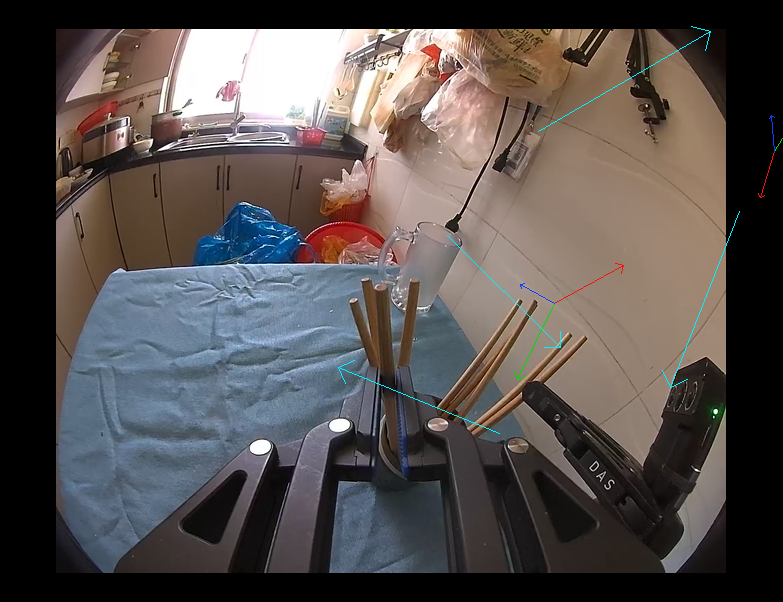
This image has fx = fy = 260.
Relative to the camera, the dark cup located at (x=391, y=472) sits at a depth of 19.2 centimeters.
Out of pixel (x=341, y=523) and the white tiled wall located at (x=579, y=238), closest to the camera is pixel (x=341, y=523).
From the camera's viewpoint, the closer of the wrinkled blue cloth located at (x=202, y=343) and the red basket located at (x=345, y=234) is the wrinkled blue cloth.
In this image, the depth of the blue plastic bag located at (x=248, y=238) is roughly 67.0 centimeters.
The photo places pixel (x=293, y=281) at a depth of 43.0 centimeters.
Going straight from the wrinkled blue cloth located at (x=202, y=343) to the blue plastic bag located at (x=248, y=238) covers 49.0 centimeters.
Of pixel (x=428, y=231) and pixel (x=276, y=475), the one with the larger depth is pixel (x=428, y=231).
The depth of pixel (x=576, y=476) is 32.5 centimeters.
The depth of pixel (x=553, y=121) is 33.1 centimeters.
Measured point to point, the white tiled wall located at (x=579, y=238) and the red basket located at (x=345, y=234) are 71.8 centimeters apart.
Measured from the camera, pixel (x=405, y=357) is 15.1 centimeters away.
